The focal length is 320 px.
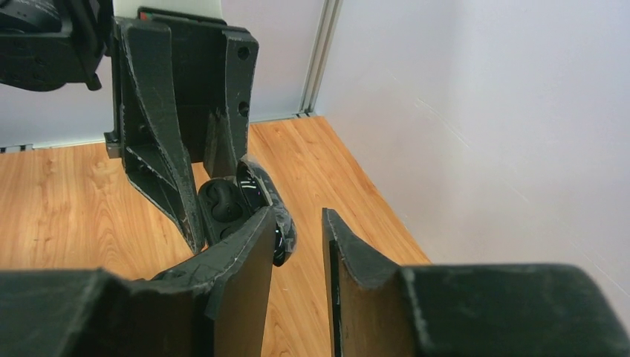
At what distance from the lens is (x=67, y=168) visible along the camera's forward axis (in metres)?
0.595

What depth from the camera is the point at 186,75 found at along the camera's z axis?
187 millimetres

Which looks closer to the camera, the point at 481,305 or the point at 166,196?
the point at 481,305

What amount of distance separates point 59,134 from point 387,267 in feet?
2.742

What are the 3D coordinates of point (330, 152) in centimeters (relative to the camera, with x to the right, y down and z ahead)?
(4.8, -6.1, 79.6)

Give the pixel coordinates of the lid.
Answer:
(277, 212)

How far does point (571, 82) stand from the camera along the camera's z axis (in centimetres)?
38.1

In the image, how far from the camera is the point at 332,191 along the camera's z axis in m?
0.706

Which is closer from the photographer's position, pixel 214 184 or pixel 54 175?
pixel 214 184

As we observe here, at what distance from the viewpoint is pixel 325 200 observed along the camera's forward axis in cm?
68.2

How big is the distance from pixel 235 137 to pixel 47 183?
1.861ft

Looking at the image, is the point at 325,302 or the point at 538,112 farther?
the point at 325,302

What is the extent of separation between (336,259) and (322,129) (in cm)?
78.1

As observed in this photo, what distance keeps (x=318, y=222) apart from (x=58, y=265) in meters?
0.429

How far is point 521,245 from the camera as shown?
18.34 inches

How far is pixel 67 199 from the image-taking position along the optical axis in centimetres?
55.0

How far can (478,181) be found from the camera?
51.0 centimetres

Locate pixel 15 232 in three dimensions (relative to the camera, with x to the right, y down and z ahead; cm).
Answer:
(-46.2, 8.7, 49.3)
